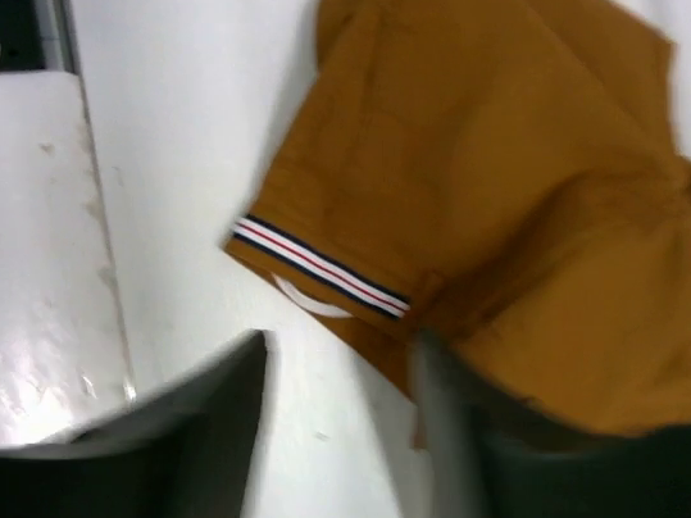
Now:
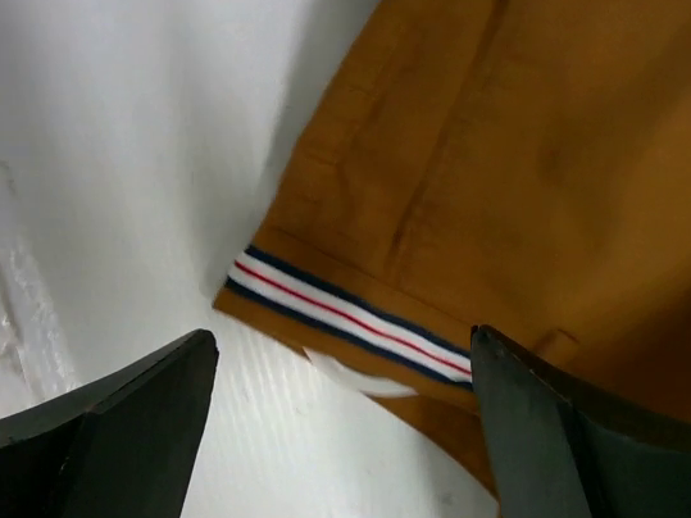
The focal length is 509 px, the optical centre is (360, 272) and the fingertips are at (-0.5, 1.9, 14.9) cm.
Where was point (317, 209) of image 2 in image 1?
[283, 194]
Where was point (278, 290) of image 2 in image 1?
[262, 237]
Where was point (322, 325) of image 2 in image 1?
[286, 260]
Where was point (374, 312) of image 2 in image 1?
[318, 254]
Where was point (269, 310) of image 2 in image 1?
[256, 249]
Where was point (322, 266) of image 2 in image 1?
[286, 225]
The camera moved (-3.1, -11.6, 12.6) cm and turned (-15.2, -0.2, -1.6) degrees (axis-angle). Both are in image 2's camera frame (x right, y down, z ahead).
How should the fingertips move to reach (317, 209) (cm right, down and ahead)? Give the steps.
In image 1: (283, 194)
Lens distortion: small
Corrected for the turn = (283, 194) rotated by (15.2, 0.2, 1.6) degrees = (283, 44)
Disparity in y = 44 - 209 = -165 px
Pixels from centre = 44 - 272 = -228 px
Depth = (focal length · move down - pixels from centre · move ahead) / disparity = (509 · (-11.6) - (-228) · 12.6) / (-165) = (-5904.4 - (-2872.8)) / (-165) = -3031.6 / (-165) = 18.4 cm
Right of the camera = (x - centre x) · depth / focal length = (317 - 360) · 18.4 / 509 = -1.6 cm
Down from the camera = (y - centre y) · depth / focal length = (209 - 272) · 18.4 / 509 = -2.3 cm
Offset = (right, down, depth) - fingertips = (-1.6, -2.3, 18.4) - (-0.5, 1.9, 14.9) = (-1.1, -4.2, 3.5) cm
Would the fingertips close on that exact spot? no
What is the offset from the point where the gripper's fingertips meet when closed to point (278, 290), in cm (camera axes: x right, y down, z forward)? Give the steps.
In image 1: (262, 237)
Lens distortion: small
Corrected for the turn = (262, 237) rotated by (15.2, 0.2, 1.6) degrees = (261, 93)
Disparity in y = 93 - 290 = -197 px
Pixels from centre = 93 - 272 = -179 px
Depth = (focal length · move down - pixels from centre · move ahead) / disparity = (509 · (-11.6) - (-179) · 12.6) / (-197) = (-5904.4 - (-2255.4)) / (-197) = -3649 / (-197) = 18.5 cm
Right of the camera = (x - centre x) · depth / focal length = (278 - 360) · 18.5 / 509 = -3.0 cm
Down from the camera = (y - centre y) · depth / focal length = (290 - 272) · 18.5 / 509 = 0.7 cm
Offset = (right, down, depth) - fingertips = (-3.0, 0.7, 18.5) - (-0.5, 1.9, 14.9) = (-2.5, -1.2, 3.6) cm
Would the fingertips close on that exact spot? no
